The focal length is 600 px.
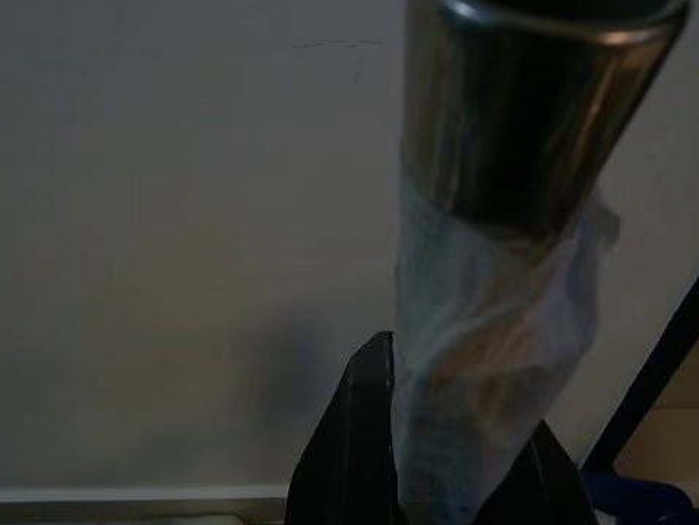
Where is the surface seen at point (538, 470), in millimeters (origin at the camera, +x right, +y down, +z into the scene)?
(22, 24, 67)

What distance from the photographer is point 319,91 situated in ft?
0.988

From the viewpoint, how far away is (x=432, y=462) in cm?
5.9

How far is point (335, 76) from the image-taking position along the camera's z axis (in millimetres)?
296

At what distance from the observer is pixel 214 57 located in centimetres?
29.0

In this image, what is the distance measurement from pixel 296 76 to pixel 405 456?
0.262m

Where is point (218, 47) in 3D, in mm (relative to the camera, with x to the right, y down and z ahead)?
(-60, -100, 286)

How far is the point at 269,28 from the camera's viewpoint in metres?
0.280

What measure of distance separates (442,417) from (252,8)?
258 mm

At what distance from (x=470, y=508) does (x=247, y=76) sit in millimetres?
267

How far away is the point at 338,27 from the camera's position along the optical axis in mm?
280

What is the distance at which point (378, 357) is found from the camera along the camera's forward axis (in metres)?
0.081

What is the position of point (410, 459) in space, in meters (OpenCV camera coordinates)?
(0.006, 0.020, 0.060)

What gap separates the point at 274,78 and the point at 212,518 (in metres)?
0.488

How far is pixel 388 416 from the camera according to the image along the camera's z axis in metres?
0.072

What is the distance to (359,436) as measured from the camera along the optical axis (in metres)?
0.070
